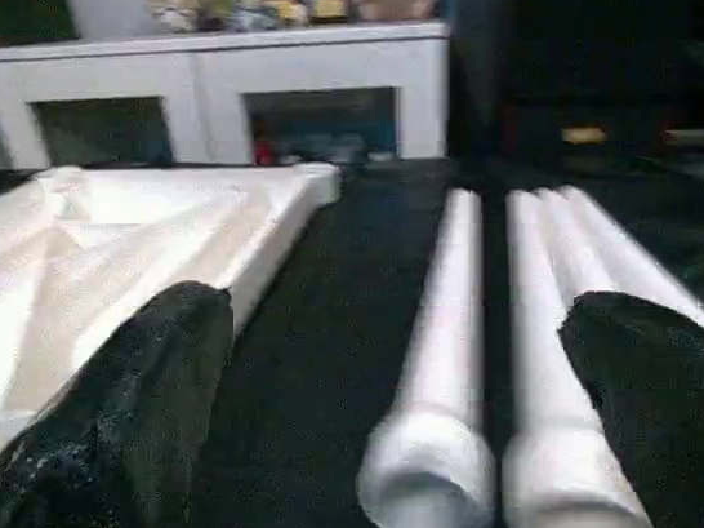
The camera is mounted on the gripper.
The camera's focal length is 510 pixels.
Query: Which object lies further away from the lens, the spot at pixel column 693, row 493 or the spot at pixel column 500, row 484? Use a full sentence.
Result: Between the spot at pixel column 693, row 493 and the spot at pixel column 500, row 484, the greater distance from the camera belongs to the spot at pixel column 500, row 484.
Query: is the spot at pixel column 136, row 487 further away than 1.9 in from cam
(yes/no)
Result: Yes.
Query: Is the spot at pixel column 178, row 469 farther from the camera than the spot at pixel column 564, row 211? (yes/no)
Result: No.
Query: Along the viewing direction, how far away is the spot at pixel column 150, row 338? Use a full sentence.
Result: In camera coordinates, the spot at pixel column 150, row 338 has a depth of 3.0 in.
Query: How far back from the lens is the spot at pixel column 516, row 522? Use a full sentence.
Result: In this image, the depth of the spot at pixel column 516, row 522 is roughly 7.7 in.
